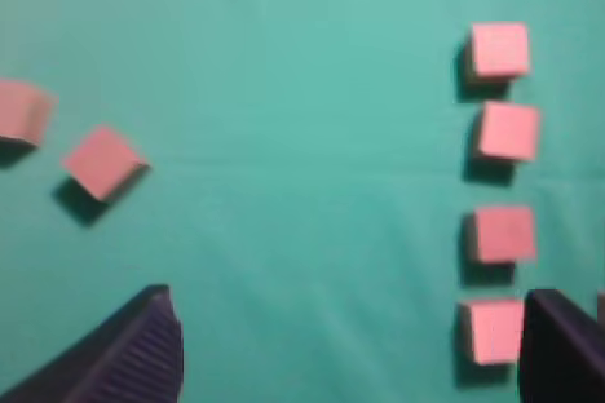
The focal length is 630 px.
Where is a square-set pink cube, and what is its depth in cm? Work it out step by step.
Location: (494, 320)
Opposite edges: (491, 300), (491, 364)
Size in the image = 364 - 300 = 64 px
Physical size: about 3.3 cm
Distance = focal length * physical size / size in the image = 630 * 3.3 / 64 = 32.5 cm
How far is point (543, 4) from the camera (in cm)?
39.5
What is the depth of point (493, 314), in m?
0.334
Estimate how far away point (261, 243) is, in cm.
36.0
